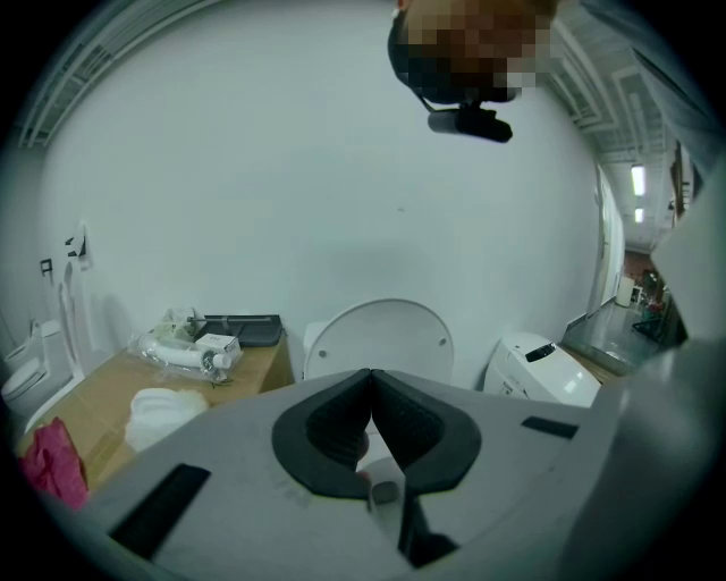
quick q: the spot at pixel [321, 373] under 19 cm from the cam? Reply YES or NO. NO
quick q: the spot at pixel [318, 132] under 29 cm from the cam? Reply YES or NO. NO
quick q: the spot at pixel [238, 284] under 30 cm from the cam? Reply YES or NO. NO
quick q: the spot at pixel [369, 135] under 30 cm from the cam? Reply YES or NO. NO
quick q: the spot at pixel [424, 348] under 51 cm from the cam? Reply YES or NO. YES
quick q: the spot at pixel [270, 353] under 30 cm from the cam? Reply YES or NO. NO
